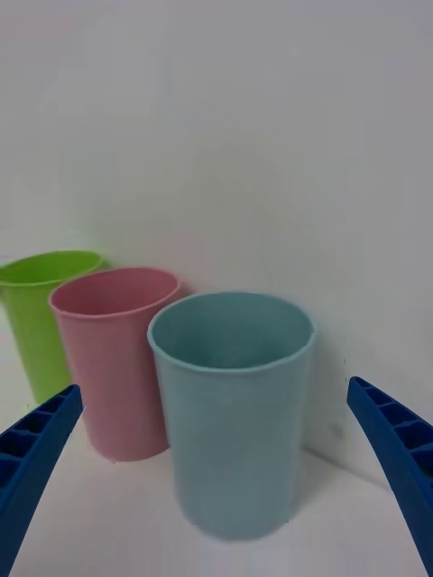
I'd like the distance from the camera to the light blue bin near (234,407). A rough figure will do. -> Approximately 30 cm.
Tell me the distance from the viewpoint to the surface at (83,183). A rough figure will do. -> Approximately 59 cm.
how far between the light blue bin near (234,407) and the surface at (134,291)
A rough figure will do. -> Approximately 29 cm.
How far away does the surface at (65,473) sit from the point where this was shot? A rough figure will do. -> Approximately 46 cm.
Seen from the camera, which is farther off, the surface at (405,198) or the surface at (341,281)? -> The surface at (341,281).
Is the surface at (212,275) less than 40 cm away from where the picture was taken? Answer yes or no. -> No.
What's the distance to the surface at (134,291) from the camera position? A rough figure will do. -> Approximately 53 cm.
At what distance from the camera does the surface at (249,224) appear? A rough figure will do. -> Approximately 42 cm.
